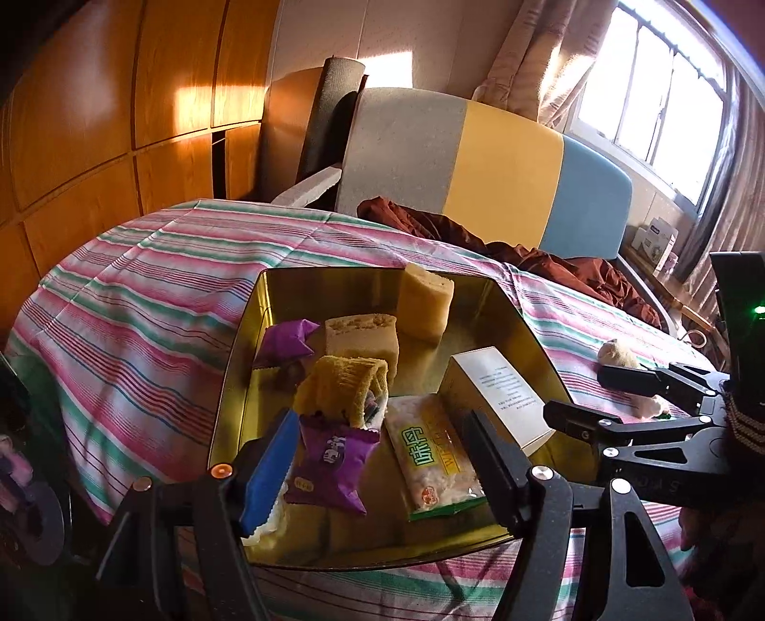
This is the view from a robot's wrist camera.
the yellow sponge block near <426, 294> width, estimated: 54 mm
the yellow sponge block near <426, 294> vs the purple packet near <338, 449> nearer: the purple packet
line length the yellow sponge block near <426, 294> to the purple packet near <338, 449>: 174 mm
